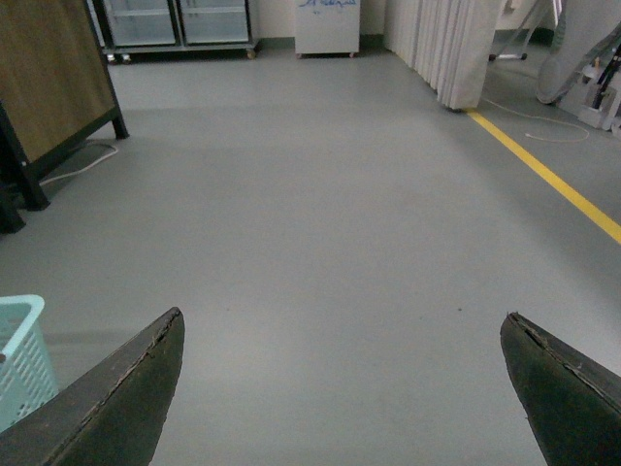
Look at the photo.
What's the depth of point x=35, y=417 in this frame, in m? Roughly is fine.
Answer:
0.06
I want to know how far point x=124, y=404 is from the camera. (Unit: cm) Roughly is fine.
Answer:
7
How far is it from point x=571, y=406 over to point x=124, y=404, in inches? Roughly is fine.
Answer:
3
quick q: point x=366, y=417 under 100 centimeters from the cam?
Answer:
Yes.
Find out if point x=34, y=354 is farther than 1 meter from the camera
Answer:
No.
